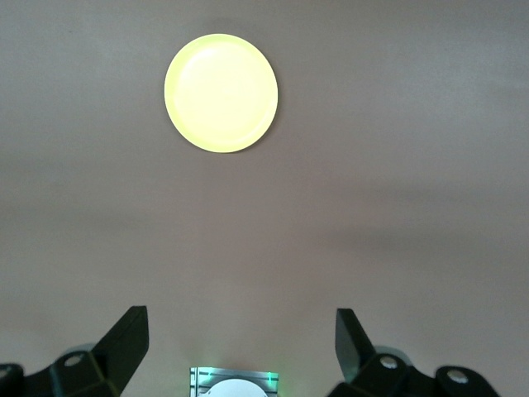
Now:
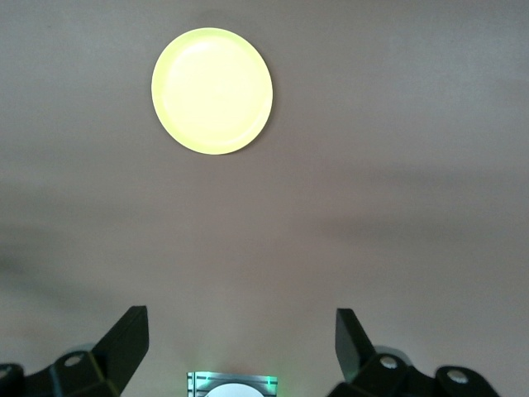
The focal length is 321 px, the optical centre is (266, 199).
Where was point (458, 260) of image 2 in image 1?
[454, 259]
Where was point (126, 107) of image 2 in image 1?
[139, 107]
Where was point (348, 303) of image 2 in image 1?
[348, 303]
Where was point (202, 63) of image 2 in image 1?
[212, 66]
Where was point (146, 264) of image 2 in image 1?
[153, 258]
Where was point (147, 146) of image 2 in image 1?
[158, 144]
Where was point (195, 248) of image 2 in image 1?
[201, 243]
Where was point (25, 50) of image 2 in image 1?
[47, 53]
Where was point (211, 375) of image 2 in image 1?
[213, 370]
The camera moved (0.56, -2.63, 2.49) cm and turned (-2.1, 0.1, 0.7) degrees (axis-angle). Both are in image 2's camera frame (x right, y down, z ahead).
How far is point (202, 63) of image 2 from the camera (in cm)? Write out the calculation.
Same point in image 1: (212, 66)
Lens distortion: small
Without the rotation = (212, 66) rotated by (2.1, -0.1, -0.7) degrees = (209, 53)
Shift in y = 53 - 63 = -10 px
Pixels from centre = 53 - 199 = -146 px
Depth = (focal length · move down - pixels from centre · move ahead) / shift = (321 · (-2.63) - (-146) · 2.49) / (-10) = (-844.23 - (-363.54)) / (-10) = -480.69 / (-10) = 48.1 cm
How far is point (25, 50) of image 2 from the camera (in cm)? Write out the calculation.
Same point in image 1: (47, 53)
Lens distortion: small
Without the rotation = (47, 53) rotated by (2.1, -0.1, -0.7) degrees = (40, 41)
Shift in x = 40 - 25 = 15 px
Pixels from centre = 40 - 266 = -226 px
Depth = (focal length · move right - pixels from centre · move ahead) / shift = (321 · 0.56 - (-226) · 2.49) / 15 = (179.76 - (-562.74)) / 15 = 742.5 / 15 = 49.5 cm
